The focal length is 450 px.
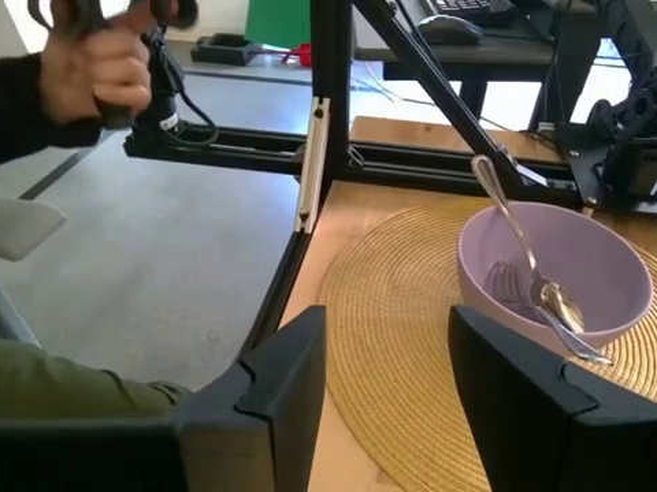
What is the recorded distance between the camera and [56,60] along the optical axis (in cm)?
39.9

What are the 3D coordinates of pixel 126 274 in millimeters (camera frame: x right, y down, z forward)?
(-701, 98, 1576)

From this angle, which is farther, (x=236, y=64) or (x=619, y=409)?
(x=236, y=64)

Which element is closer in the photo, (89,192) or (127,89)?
(127,89)

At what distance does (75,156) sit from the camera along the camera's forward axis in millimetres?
2182

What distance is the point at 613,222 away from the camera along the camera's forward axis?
19.39 inches

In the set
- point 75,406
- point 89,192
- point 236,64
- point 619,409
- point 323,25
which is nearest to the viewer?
point 619,409

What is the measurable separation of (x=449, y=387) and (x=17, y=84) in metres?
0.462

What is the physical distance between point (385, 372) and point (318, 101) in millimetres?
303

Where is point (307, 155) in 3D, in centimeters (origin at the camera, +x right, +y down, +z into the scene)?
(-2.3, -10.0, 49.1)

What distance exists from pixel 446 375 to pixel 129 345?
4.039ft

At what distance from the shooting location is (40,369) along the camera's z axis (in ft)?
1.689

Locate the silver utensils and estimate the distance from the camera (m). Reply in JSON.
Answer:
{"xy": [534, 274], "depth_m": 0.392}

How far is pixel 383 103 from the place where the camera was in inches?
89.12

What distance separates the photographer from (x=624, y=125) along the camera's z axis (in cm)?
46.4

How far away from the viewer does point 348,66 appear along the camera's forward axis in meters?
0.468

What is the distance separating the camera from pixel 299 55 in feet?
10.627

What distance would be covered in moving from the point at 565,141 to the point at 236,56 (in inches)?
115.03
